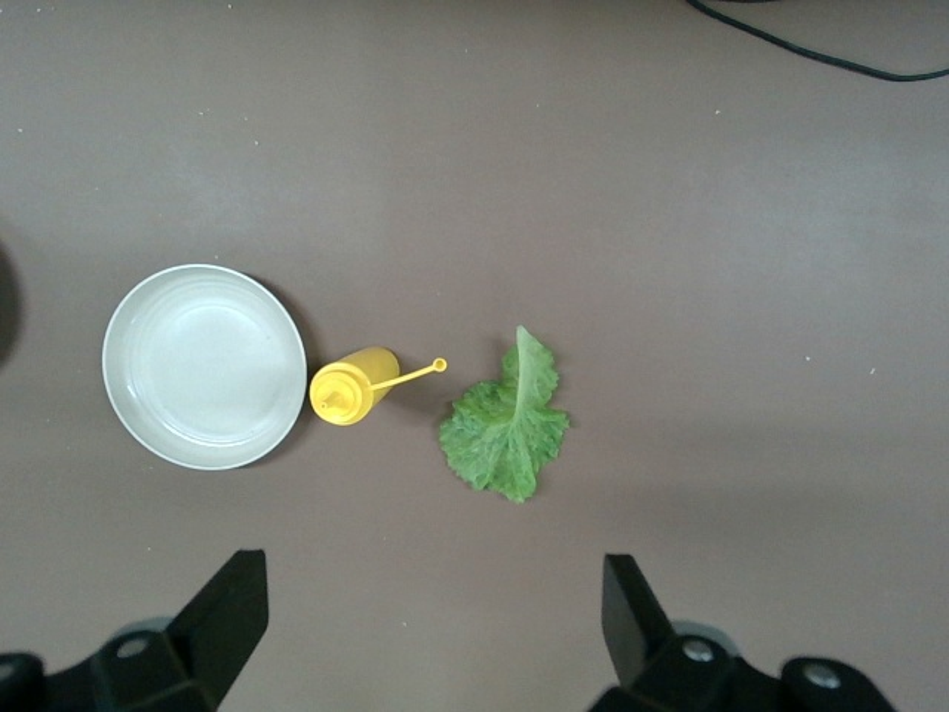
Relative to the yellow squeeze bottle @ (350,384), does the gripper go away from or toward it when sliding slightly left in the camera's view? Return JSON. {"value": "toward"}
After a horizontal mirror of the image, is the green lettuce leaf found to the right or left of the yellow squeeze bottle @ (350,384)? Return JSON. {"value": "left"}
